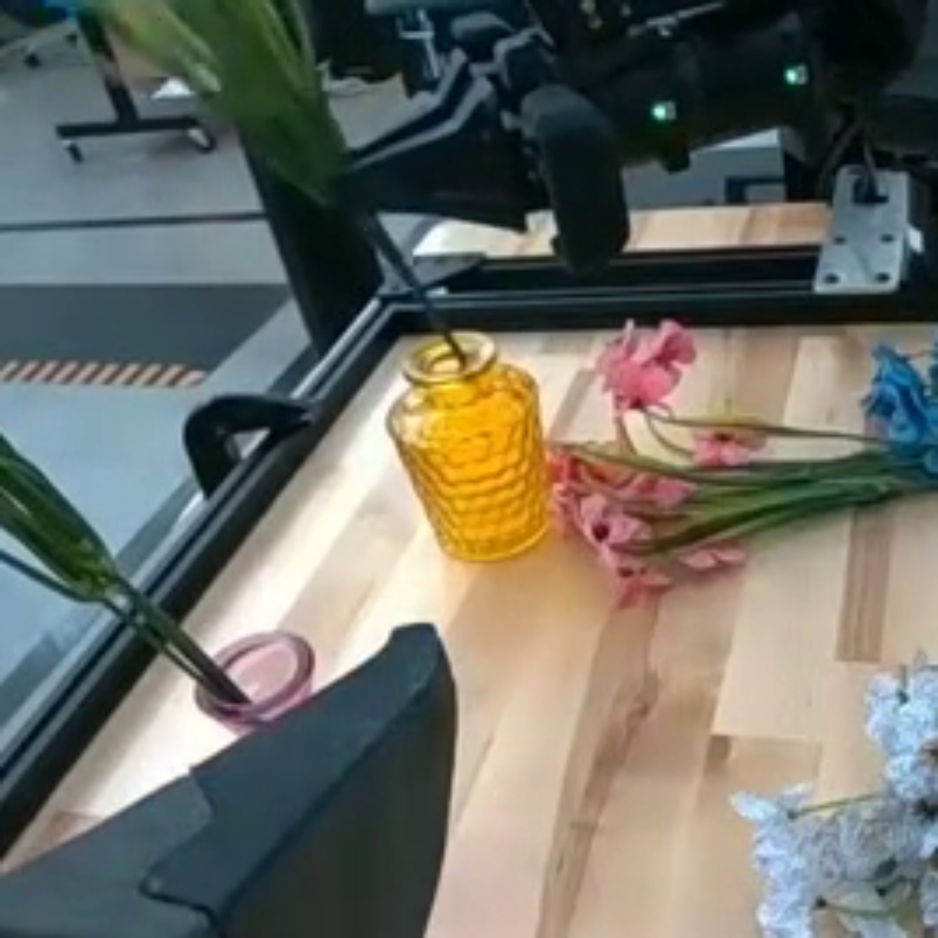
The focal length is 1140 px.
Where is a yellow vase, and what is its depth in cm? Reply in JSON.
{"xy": [463, 414], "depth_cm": 51.7}
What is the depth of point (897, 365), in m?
0.56
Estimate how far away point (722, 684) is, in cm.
46.5
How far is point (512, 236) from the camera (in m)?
0.85
